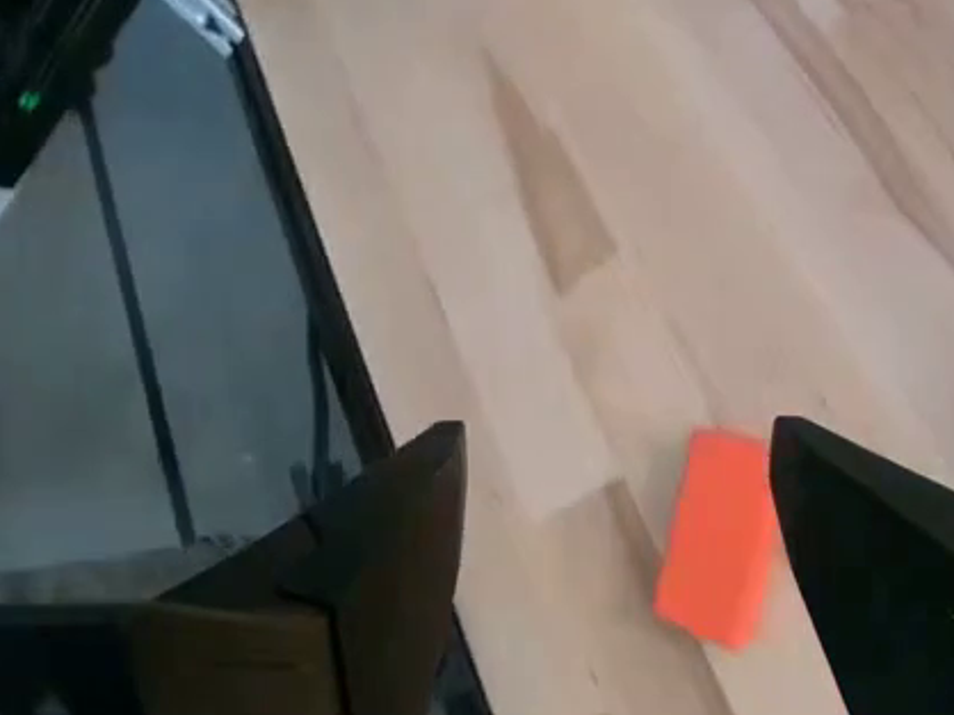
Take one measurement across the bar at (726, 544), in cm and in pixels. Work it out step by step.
True size ≈ 6.4 cm
Edge pixels: (705, 641), (752, 434)
Apparent size = sqrt((752 - 705)^2 + (641 - 434)^2) = 212 px
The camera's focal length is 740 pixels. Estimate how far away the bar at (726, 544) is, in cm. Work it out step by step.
Distance from the camera = focal length * true size / apparent size = 740 * 6.4 / 212 = 22.3 cm
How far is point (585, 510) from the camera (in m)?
0.266
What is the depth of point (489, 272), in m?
0.300
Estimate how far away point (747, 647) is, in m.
0.230
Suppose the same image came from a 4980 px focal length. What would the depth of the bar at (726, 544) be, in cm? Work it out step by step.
Distance from the camera = focal length * true size / apparent size = 4980 * 6.4 / 212 = 150.3 cm
